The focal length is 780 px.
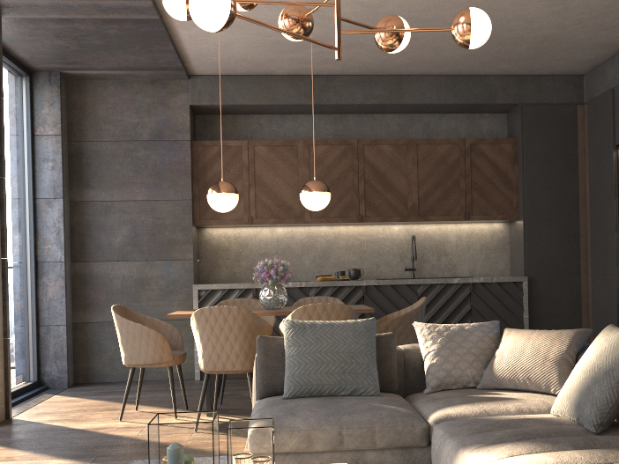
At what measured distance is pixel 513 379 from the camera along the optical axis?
4.01 meters

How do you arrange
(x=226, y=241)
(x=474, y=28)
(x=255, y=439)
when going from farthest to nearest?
(x=226, y=241), (x=474, y=28), (x=255, y=439)

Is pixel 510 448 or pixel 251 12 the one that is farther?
pixel 251 12

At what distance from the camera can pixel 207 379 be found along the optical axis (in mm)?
5218

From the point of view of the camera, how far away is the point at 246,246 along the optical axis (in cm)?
839

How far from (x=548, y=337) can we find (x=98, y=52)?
4.76m

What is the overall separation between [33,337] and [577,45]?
571 centimetres

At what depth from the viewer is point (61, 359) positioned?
24.4 feet

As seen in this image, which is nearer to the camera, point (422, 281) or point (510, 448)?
point (510, 448)

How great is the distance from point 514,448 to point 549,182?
569 centimetres

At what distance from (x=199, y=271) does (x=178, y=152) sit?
4.24 feet

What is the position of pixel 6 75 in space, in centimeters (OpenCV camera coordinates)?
(-263, -136, 702)

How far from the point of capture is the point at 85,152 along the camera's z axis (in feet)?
25.9

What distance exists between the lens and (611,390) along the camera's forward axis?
298 centimetres

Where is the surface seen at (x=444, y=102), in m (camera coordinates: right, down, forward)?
(1.40, -1.33, 8.05)

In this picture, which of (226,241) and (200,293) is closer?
(200,293)

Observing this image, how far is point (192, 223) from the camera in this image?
7.91 m

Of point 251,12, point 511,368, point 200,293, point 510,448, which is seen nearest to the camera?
point 510,448

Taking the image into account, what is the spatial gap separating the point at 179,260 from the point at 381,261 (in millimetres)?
2152

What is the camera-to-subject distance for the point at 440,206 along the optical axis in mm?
8138

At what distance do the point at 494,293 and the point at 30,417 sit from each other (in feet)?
14.8

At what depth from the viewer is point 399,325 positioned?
5.66 meters

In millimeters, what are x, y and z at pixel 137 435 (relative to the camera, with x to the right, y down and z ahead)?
(-1120, 1333, 5094)
